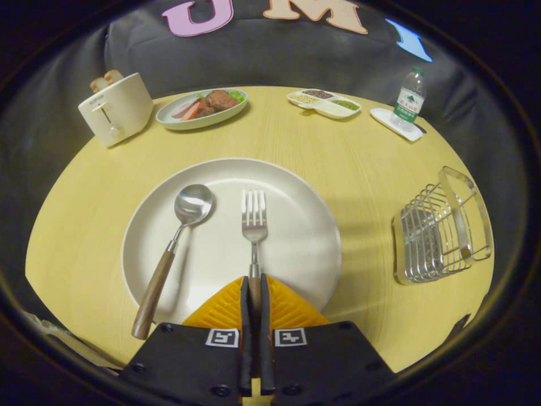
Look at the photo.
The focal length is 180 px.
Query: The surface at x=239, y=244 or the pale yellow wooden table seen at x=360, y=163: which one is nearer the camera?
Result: The surface at x=239, y=244 is closer to the camera.
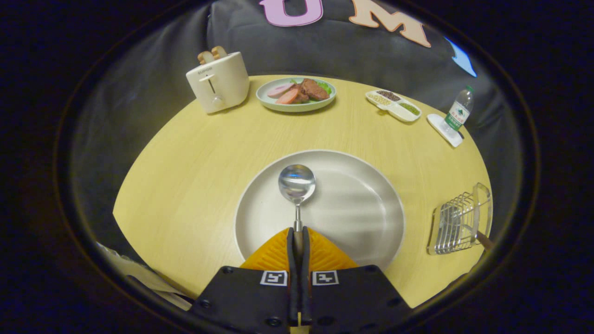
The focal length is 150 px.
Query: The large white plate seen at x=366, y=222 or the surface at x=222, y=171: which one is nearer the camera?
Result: The large white plate seen at x=366, y=222 is closer to the camera.
